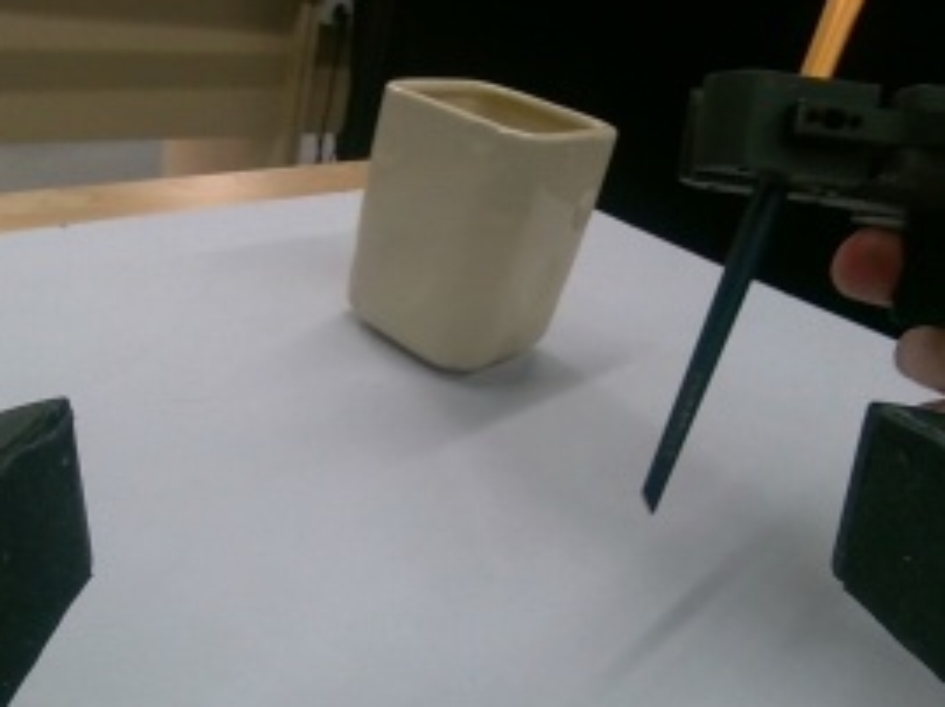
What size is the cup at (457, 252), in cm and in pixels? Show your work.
Real span ~ 13.5 cm
Edge pixels: (423, 363), (508, 89)
Span in the image = sqrt((508 - 423)**2 + (363 - 89)**2) = 287 px
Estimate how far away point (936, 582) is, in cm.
8.0
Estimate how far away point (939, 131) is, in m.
0.171
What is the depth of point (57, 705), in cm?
17.8
